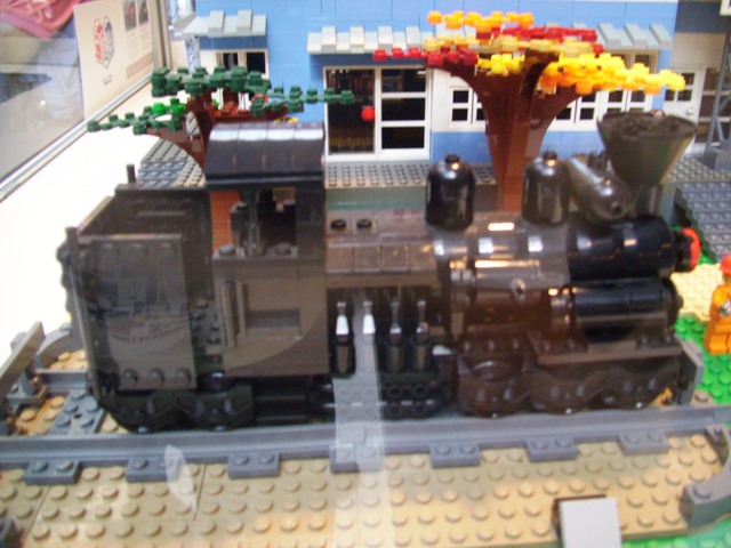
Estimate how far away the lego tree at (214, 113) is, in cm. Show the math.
Opposite edges: (86, 127), (354, 100)
Actual size ≈ 13.4 cm
Size in pixels = √((354 − 86)² + (127 − 100)²) = 269 px
Focal length ≈ 680 px
Depth = focal length × actual size / size in pixels = 680 × 13.4 / 269 = 33.9 cm
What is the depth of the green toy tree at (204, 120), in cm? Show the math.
Opposite edges: (88, 130), (354, 99)
Actual size ≈ 13.3 cm
Size in pixels = √((354 − 88)² + (130 − 99)²) = 268 px
Depth = focal length × actual size / size in pixels = 680 × 13.3 / 268 = 33.7 cm
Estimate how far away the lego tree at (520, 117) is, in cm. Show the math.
Opposite edges: (503, 206), (684, 79)
Actual size ≈ 11.1 cm
Size in pixels = √((684 − 503)² + (206 − 79)²) = 221 px
Depth = focal length × actual size / size in pixels = 680 × 11.1 / 221 = 34.2 cm
